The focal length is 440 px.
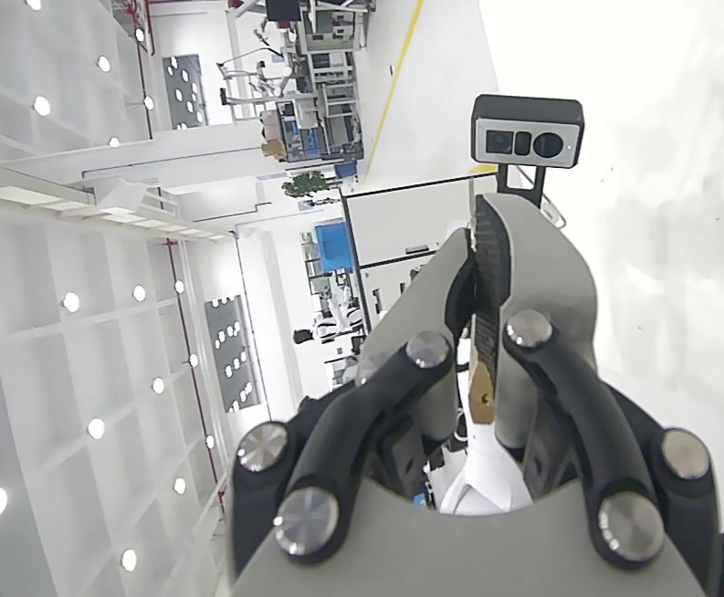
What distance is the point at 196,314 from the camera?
6.776 meters

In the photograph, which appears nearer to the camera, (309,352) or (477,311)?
(477,311)

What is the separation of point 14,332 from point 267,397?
343.4 centimetres

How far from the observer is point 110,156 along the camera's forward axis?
4786 millimetres

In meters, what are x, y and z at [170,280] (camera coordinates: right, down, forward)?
(-2.594, -0.272, 6.666)

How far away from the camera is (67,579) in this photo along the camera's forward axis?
4.090 meters

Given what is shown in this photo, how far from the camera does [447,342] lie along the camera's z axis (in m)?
0.090

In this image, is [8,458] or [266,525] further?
[8,458]

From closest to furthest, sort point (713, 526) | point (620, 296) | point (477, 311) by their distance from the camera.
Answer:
point (713, 526) < point (477, 311) < point (620, 296)

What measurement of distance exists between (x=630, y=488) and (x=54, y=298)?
5.357 m

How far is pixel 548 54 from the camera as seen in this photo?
0.474 metres

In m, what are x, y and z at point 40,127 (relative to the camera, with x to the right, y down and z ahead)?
(-3.055, -1.616, 4.438)

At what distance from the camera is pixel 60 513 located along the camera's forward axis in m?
4.202

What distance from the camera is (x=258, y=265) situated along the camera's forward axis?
677.8cm

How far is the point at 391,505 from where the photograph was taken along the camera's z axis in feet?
0.225

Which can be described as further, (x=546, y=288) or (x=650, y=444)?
(x=546, y=288)

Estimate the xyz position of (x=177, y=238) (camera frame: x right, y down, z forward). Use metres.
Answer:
(-2.585, -0.878, 6.786)

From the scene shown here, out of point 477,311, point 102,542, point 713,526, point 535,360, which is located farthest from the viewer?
point 102,542

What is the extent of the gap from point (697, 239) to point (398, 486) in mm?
389

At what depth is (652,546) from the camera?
5.4 centimetres

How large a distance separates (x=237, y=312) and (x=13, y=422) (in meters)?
3.183

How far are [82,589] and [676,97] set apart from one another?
5.309m
